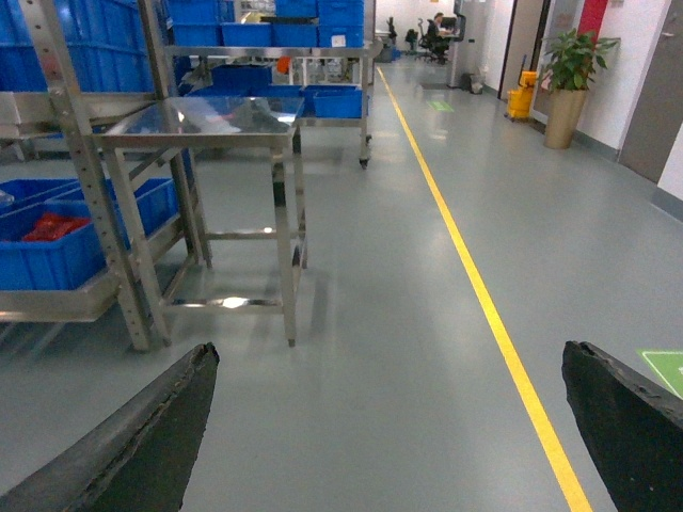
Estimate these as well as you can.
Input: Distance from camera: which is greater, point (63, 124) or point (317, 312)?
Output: Point (317, 312)
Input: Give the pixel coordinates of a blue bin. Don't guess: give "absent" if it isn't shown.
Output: (43, 261)
